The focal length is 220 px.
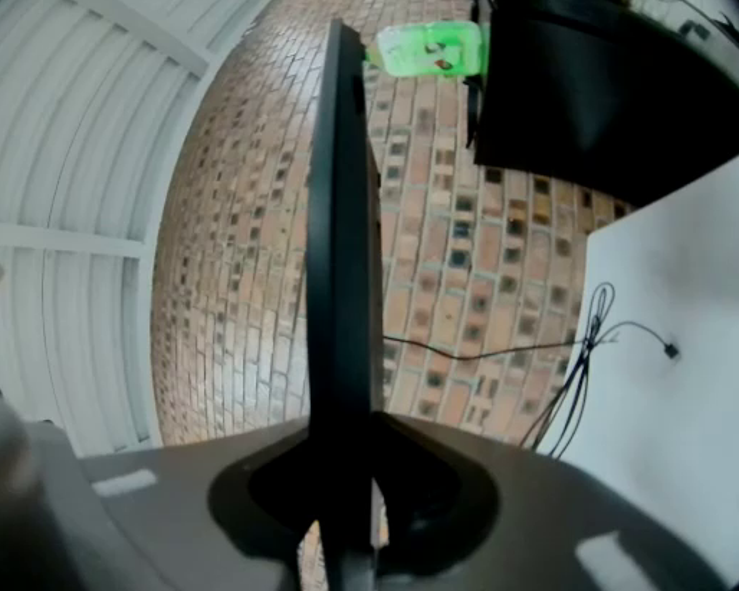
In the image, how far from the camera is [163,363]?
82.5 cm

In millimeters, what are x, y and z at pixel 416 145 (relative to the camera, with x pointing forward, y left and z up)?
(506, -124, 390)

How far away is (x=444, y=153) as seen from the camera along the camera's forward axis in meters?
0.485

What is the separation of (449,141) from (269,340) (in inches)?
29.29

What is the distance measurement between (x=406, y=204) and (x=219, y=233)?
672 millimetres

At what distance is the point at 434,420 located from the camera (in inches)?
18.42

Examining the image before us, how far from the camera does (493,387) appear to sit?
435mm

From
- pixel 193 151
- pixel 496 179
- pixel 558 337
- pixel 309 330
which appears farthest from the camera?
pixel 193 151

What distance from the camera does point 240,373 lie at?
2.114 feet

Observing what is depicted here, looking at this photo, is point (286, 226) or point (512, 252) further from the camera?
point (286, 226)

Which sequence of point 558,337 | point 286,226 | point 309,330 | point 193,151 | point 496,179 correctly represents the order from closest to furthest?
1. point 309,330
2. point 558,337
3. point 496,179
4. point 286,226
5. point 193,151

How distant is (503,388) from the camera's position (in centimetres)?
42.8

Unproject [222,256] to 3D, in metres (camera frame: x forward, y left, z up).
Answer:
(0.683, 0.528, 0.148)

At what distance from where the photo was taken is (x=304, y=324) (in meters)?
0.576

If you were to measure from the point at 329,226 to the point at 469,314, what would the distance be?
0.451 meters

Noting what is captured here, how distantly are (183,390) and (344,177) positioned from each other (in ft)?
3.962

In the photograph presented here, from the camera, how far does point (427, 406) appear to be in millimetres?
476

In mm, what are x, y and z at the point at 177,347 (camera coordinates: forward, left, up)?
(773, 885, -227)

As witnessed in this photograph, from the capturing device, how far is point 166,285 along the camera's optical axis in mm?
813

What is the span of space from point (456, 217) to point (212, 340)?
892mm

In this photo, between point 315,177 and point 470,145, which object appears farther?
point 470,145

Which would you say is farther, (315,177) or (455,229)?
(455,229)

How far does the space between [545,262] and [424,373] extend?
0.375 metres
